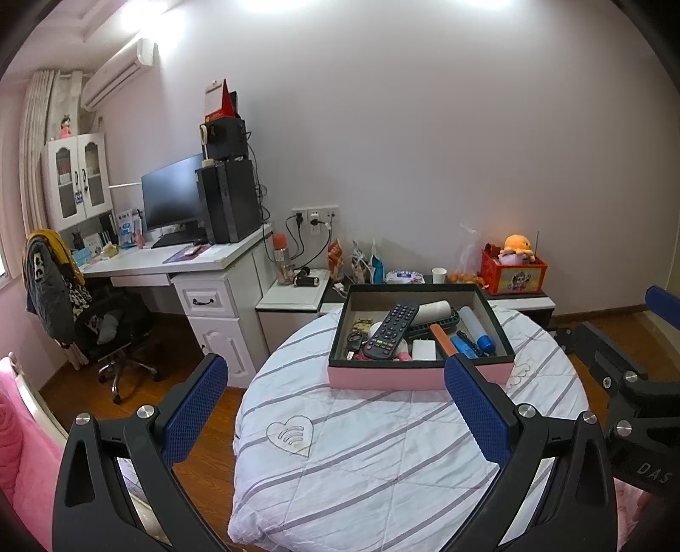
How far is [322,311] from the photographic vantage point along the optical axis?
1.145m

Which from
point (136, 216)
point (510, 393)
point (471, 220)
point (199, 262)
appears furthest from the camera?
point (136, 216)

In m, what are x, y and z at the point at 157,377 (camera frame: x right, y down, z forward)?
(-1.083, 0.603, 1.260)

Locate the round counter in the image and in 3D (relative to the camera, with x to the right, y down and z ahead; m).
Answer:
[382,458], at (0.057, 0.212, 0.253)

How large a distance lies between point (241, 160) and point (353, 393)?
1.131 m

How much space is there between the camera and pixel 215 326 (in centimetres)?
104.7

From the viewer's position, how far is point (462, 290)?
1.658 ft

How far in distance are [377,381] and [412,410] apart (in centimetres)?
6.8

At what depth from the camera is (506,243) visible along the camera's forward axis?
1.106m

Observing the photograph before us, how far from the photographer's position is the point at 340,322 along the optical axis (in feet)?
1.453

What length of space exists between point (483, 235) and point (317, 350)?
113.2 cm

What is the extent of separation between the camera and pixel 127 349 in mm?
1241

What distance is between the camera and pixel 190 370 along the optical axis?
4.416 ft

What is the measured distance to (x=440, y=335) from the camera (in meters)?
0.413

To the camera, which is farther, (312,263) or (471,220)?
(312,263)

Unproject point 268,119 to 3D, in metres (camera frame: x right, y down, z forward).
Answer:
(-0.333, -0.817, 1.128)

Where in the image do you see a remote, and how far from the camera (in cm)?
(389,330), 39.5 cm

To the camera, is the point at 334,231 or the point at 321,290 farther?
the point at 334,231

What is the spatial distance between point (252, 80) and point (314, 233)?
929mm
